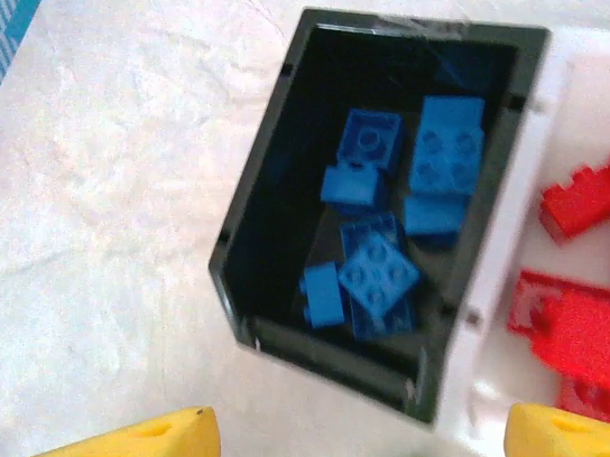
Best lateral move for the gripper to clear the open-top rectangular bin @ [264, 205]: right.
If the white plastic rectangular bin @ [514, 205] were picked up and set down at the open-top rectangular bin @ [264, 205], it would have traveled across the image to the left.
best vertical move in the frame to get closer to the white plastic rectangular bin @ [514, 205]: up
